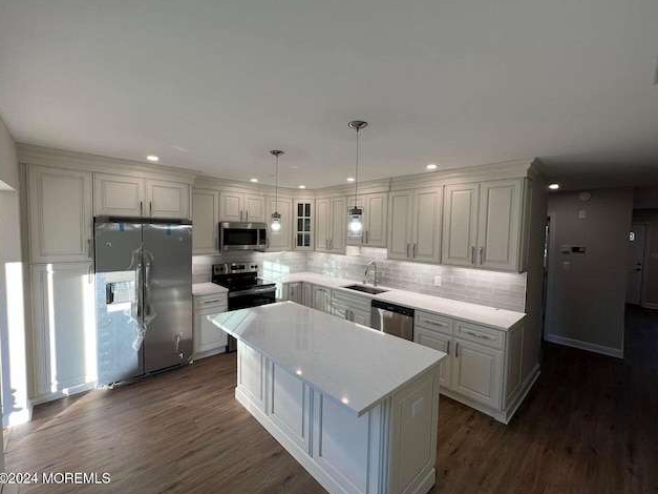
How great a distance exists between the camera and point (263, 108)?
1773 mm

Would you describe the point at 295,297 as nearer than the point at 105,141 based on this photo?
No

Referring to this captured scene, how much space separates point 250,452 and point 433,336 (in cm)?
203

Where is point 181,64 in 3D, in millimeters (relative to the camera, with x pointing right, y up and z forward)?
(-658, 811, 1320)

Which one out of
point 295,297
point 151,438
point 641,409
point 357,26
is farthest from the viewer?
point 295,297

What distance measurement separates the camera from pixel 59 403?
2920mm

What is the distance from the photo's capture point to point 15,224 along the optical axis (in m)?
2.55

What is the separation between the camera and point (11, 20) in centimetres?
106

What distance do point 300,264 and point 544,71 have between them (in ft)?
15.5

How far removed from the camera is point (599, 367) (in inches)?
152

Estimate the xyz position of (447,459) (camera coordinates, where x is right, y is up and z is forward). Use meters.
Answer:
(0.92, -1.65, 2.27)

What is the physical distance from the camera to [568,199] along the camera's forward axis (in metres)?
4.56

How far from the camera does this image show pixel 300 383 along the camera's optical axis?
221cm

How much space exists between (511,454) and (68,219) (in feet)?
14.7

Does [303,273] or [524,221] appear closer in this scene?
[524,221]

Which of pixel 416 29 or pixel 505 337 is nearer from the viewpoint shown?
pixel 416 29

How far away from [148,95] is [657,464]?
172 inches

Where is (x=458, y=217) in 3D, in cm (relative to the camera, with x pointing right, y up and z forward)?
(145, 33, 329)

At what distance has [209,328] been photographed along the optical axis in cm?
391

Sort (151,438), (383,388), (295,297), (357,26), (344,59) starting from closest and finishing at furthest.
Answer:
(357,26) < (344,59) < (383,388) < (151,438) < (295,297)

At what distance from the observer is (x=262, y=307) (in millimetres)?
3099

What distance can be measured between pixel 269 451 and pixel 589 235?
5.13 metres

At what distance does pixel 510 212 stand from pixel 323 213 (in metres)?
2.84
